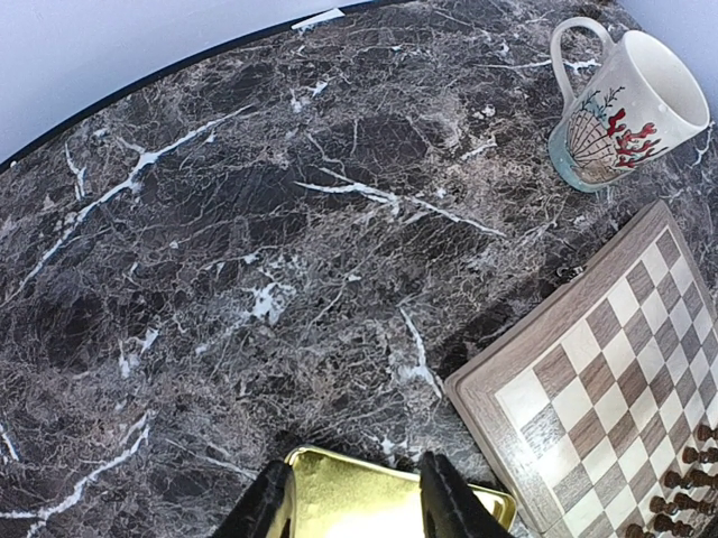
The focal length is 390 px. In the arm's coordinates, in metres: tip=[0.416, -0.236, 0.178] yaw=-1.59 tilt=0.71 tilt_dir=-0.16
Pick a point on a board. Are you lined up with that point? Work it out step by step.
Board: at (585, 404)
Spot straight below the gripper: (329, 418)
Error right in the image ≈ 0.185 m
Error up in the image ≈ -0.005 m (measured in the arm's xy plane; from this camera angle, the point appears above the landing spot)
Image right, in the arm's axes = (cos(yaw), sin(yaw)) = (cos(-1.59), sin(-1.59)) = (-0.019, -1.000)
Image up, in the arm's axes = (-sin(yaw), cos(yaw)) = (1.000, -0.019)
Move = error right × image right + error up × image up = 0.185 × (-0.019, -1.000) + (-0.005) × (1.000, -0.019) = (-0.009, -0.185) m
New position = tip + move = (0.416, -0.236) + (-0.009, -0.185) = (0.407, -0.421) m
Length of the move = √((-0.009)² + (-0.185)²) = 0.185 m
Lined up (within 0.02 m)? 0.185 ≥ 0.02, so no
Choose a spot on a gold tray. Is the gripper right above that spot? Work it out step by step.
Gold tray: at (350, 498)
Spot straight below the gripper: (329, 418)
Error right in the image ≈ 0.014 m
Error up in the image ≈ -0.059 m
Image right, in the arm's axes = (cos(yaw), sin(yaw)) = (cos(-1.59), sin(-1.59)) = (-0.019, -1.000)
Image up, in the arm's axes = (-sin(yaw), cos(yaw)) = (1.000, -0.019)
Move = error right × image right + error up × image up = 0.014 × (-0.019, -1.000) + (-0.059) × (1.000, -0.019) = (-0.059, -0.013) m
New position = tip + move = (0.416, -0.236) + (-0.059, -0.013) = (0.357, -0.249) m
Length of the move = √((-0.059)² + (-0.013)²) = 0.060 m
Lined up (within 0.02 m)? 0.060 ≥ 0.02, so no
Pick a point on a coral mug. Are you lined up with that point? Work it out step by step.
Coral mug: at (642, 105)
Spot straight below the gripper: (329, 418)
Error right in the image ≈ 0.207 m
Error up in the image ≈ 0.186 m
Image right, in the arm's axes = (cos(yaw), sin(yaw)) = (cos(-1.59), sin(-1.59)) = (-0.019, -1.000)
Image up, in the arm's axes = (-sin(yaw), cos(yaw)) = (1.000, -0.019)
Move = error right × image right + error up × image up = 0.207 × (-0.019, -1.000) + 0.186 × (1.000, -0.019) = (0.182, -0.211) m
New position = tip + move = (0.416, -0.236) + (0.182, -0.211) = (0.598, -0.447) m
Length of the move = √(0.182² + (-0.211)²) = 0.279 m
Lined up (within 0.02 m)? 0.279 ≥ 0.02, so no
